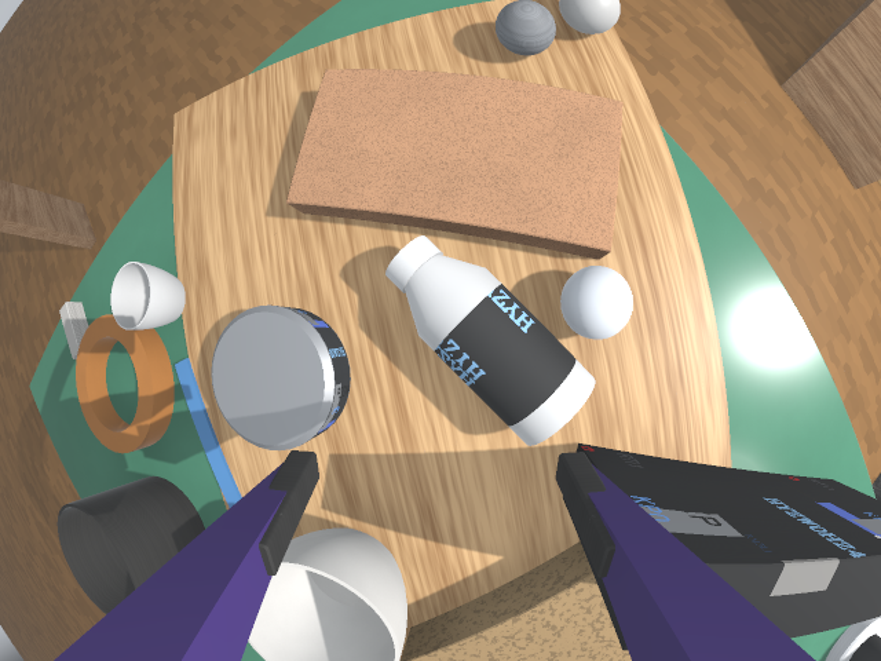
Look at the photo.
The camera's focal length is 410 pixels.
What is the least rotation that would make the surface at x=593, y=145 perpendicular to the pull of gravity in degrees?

0 deg

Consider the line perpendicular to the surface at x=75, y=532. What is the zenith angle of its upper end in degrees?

88 deg

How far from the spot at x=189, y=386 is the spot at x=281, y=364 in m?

0.106 metres

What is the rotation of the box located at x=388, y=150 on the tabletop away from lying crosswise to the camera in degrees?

11 deg

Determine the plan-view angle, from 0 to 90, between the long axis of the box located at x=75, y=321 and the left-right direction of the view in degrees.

58 deg

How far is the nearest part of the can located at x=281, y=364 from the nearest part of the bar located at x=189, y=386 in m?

0.037 metres

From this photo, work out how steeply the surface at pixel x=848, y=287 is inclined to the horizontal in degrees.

0 deg

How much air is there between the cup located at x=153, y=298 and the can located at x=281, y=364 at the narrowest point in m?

0.057 metres

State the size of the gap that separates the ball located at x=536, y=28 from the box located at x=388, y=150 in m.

0.031 metres

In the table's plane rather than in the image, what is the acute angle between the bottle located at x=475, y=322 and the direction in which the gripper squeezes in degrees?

45 deg

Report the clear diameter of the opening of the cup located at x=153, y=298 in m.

0.044 metres

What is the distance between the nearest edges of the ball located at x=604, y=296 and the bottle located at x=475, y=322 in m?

0.011 metres

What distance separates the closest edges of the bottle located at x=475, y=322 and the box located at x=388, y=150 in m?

0.010 metres

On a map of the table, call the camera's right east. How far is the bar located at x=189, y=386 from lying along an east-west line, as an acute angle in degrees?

68 deg

